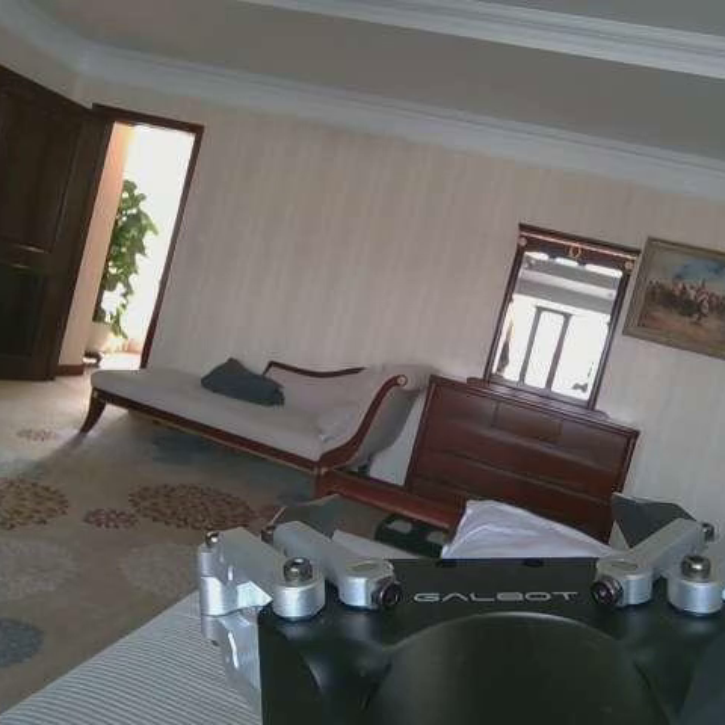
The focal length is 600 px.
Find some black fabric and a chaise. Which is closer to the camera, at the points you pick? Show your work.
Black fabric: at (233, 381), depth: about 363.6 cm
Chaise: at (340, 416), depth: about 322.0 cm
Comparison: 322.0 < 363.6
Answer: chaise
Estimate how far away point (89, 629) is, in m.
1.72
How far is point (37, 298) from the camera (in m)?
4.11
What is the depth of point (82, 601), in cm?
183.6
